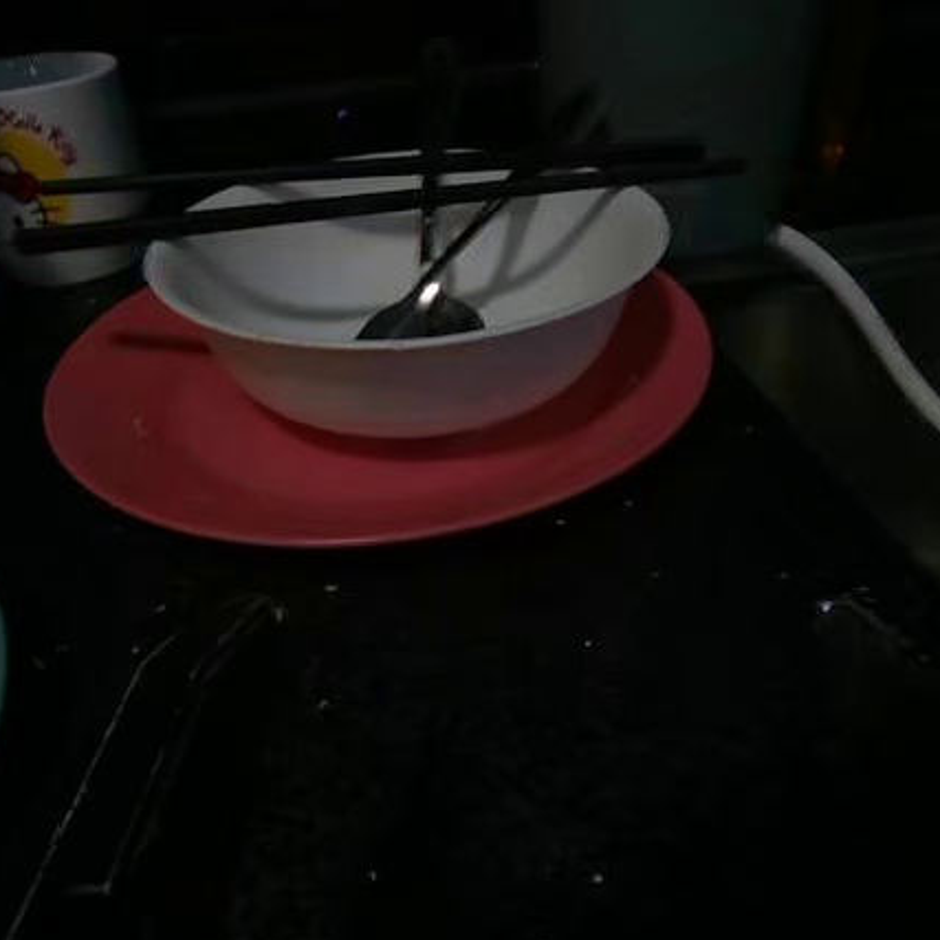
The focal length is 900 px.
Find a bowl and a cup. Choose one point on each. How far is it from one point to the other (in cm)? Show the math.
Bowl: pixel (278, 298), depth: about 31.5 cm
Cup: pixel (20, 122), depth: about 36.0 cm
Offset across the image: about 14.2 cm
Depth offset = 36.0 - 31.5 = 4.5 cm
Total distance = sqrt(offset across the image^2 + depth offset^2) = sqrt(14.2^2 + 4.5^2) = 14.9 cm
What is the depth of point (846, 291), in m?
0.436
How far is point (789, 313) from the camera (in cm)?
43.9
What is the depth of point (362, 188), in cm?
33.3
